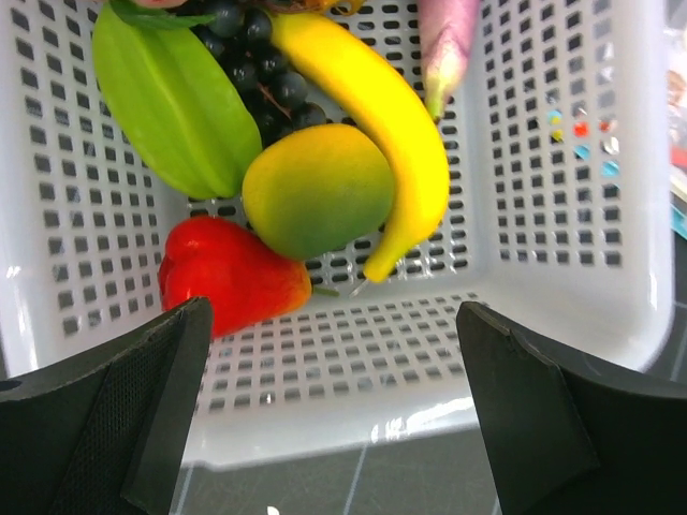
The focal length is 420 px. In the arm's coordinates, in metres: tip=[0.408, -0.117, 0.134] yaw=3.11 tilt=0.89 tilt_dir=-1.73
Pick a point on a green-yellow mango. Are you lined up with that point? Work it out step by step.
Green-yellow mango: at (317, 188)
Where the gripper would land if lowered vertically: (312, 292)
Error right in the image ≈ -0.003 m
Error up in the image ≈ 0.049 m
Image right, in the arm's axes = (cos(yaw), sin(yaw)) = (cos(3.11), sin(3.11)) = (-1.000, 0.032)
Image up, in the arm's axes = (-sin(yaw), cos(yaw)) = (-0.032, -1.000)
Move = error right · image right + error up · image up = -0.003 · (-1.000, 0.032) + 0.049 · (-0.032, -1.000) = (0.001, -0.049) m
Goal = tip + move = (0.408, -0.117) + (0.001, -0.049) = (0.409, -0.166) m
Distance to move = √(0.001² + (-0.049)²) = 0.049 m
Lined up (within 0.02 m)? 0.049 ≥ 0.02, so no
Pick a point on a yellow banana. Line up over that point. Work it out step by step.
Yellow banana: at (375, 118)
Where the gripper would land if lowered vertically: (312, 292)
Error right in the image ≈ 0.032 m
Error up in the image ≈ 0.093 m
Image right, in the arm's axes = (cos(yaw), sin(yaw)) = (cos(3.11), sin(3.11)) = (-1.000, 0.032)
Image up, in the arm's axes = (-sin(yaw), cos(yaw)) = (-0.032, -1.000)
Move = error right · image right + error up · image up = 0.032 · (-1.000, 0.032) + 0.093 · (-0.032, -1.000) = (-0.035, -0.092) m
Goal = tip + move = (0.408, -0.117) + (-0.035, -0.092) = (0.373, -0.209) m
Distance to move = √((-0.035)² + (-0.092)²) = 0.098 m
Lined up before moving (within 0.02 m)? 0.098 ≥ 0.02, so no
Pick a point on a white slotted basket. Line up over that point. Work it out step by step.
White slotted basket: at (537, 161)
Where the gripper would land if lowered vertically: (312, 292)
Error right in the image ≈ 0.111 m
Error up in the image ≈ 0.069 m
Image right, in the arm's axes = (cos(yaw), sin(yaw)) = (cos(3.11), sin(3.11)) = (-1.000, 0.032)
Image up, in the arm's axes = (-sin(yaw), cos(yaw)) = (-0.032, -1.000)
Move = error right · image right + error up · image up = 0.111 · (-1.000, 0.032) + 0.069 · (-0.032, -1.000) = (-0.113, -0.065) m
Goal = tip + move = (0.408, -0.117) + (-0.113, -0.065) = (0.295, -0.182) m
Distance to move = √((-0.113)² + (-0.065)²) = 0.130 m
Lined up before moving (within 0.02 m)? 0.130 ≥ 0.02, so no
